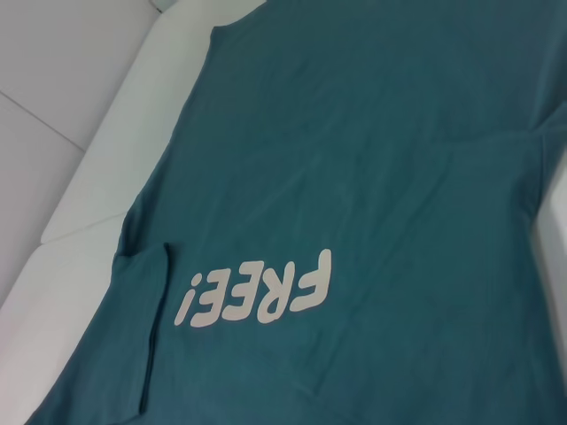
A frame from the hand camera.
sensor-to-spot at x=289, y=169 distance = 498mm
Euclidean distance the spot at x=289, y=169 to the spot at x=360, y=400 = 244mm
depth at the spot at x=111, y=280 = 608mm
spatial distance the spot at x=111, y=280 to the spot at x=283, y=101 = 278mm
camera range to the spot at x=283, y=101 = 581mm
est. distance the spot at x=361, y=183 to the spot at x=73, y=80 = 816mm
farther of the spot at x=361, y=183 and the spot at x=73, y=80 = the spot at x=73, y=80
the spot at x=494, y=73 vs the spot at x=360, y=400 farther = the spot at x=494, y=73
